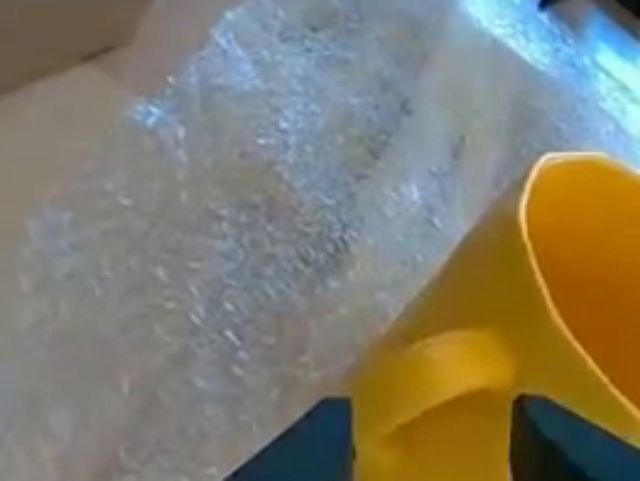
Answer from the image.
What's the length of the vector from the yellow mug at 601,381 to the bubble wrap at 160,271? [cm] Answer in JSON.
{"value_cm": 13.3}

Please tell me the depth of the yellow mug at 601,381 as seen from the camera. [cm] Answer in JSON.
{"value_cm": 16.2}

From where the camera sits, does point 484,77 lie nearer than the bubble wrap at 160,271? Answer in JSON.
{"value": false}

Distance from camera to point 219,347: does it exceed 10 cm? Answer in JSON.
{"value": true}

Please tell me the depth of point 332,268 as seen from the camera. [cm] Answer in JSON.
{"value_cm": 27.4}

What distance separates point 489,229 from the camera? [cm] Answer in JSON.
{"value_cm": 18.9}

